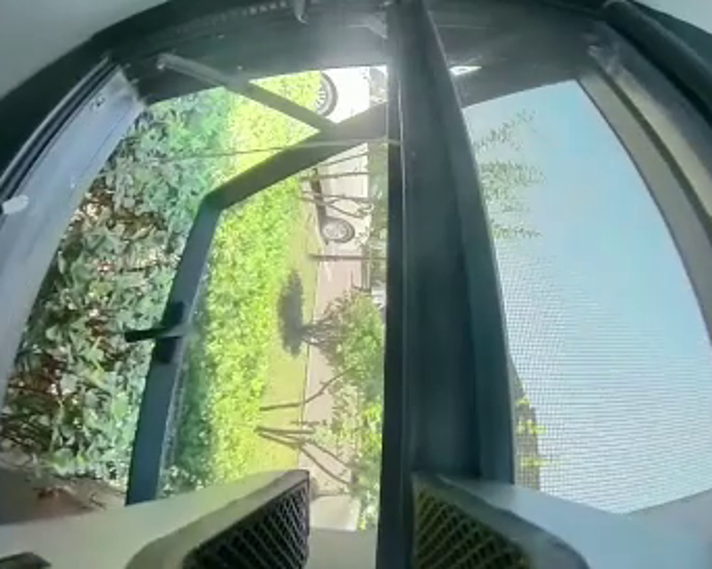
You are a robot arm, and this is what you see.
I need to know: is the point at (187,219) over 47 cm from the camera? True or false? True
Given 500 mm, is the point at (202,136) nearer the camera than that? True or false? False
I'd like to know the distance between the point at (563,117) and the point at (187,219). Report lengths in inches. Close to 32.6 in.
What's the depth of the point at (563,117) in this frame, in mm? Roughly 361 mm from the viewpoint.
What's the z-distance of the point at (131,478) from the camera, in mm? It's 392 mm away.
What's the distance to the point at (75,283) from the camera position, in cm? About 46.1 cm.
